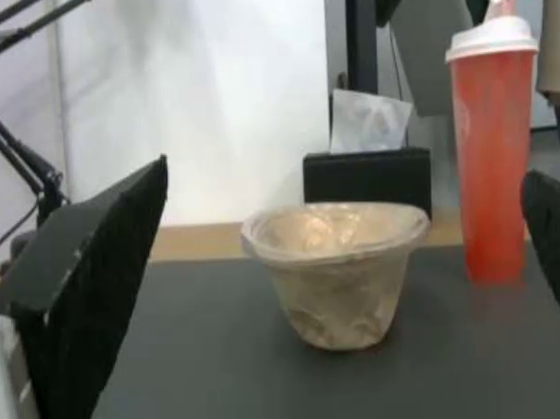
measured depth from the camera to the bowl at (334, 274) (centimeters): 29.2
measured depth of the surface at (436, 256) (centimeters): 55.4
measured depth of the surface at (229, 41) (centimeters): 89.1
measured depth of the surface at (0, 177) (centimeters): 93.7
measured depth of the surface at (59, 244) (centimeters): 9.0
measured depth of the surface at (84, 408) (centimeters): 9.1
